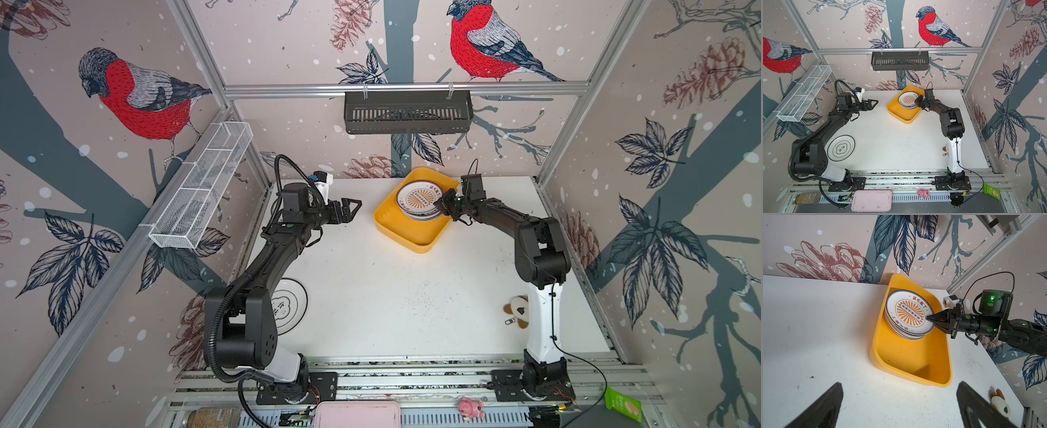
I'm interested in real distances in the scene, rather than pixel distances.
What's the straight distance from the spot at pixel (786,242) over to the spot at pixel (1008,358)? A rough figure will do. Reply in plain English.
The straight-line distance between the spot at pixel (786,242) and the spot at pixel (1008,358) is 101 cm.

What depth would a depth sensor at the camera report for the sunburst plate at (909,312)? A rough figure will do. Reply in plain English.
The sunburst plate at (909,312) is at a depth of 43 cm.

Between the sunburst plate at (909,312) and the yellow plastic bin at (914,362), how far is it? A rough figure will do. Reply in plain English.
Taking depth into account, the yellow plastic bin at (914,362) and the sunburst plate at (909,312) are 16 cm apart.

